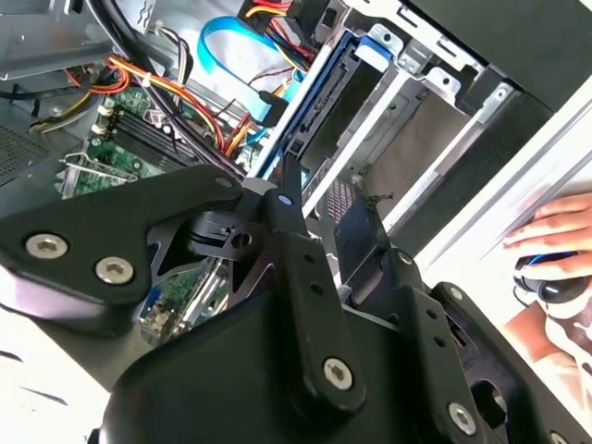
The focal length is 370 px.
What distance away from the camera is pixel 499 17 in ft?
0.49

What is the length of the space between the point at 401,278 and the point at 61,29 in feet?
0.85

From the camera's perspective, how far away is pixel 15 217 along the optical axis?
0.07m

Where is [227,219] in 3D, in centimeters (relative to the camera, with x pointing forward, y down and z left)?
(10.7, 0.0, 2.0)

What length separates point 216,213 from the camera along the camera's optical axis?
104 millimetres

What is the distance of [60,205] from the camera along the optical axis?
7.5 centimetres

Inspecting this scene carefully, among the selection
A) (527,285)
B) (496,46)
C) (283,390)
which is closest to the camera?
(283,390)

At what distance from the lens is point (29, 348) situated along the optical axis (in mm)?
62

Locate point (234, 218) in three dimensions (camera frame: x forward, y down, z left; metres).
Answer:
(0.108, 0.000, 0.018)

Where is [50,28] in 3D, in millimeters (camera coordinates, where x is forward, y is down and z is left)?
(221, -117, 149)

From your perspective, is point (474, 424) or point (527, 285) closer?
point (474, 424)

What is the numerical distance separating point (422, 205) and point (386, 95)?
0.06m

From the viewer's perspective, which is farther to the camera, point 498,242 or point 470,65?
point 498,242

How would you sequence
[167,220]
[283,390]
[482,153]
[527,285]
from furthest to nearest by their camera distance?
[527,285] → [482,153] → [167,220] → [283,390]

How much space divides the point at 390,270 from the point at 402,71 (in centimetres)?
11.2

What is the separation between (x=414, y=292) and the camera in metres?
0.10

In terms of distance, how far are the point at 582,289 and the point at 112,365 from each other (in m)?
0.43

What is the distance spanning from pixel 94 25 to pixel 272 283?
275 mm

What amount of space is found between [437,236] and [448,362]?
5.22 inches

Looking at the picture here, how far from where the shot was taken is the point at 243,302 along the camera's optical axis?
0.257 ft

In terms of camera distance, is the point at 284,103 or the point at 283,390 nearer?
the point at 283,390

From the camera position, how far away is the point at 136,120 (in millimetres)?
339

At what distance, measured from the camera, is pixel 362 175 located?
36.6cm
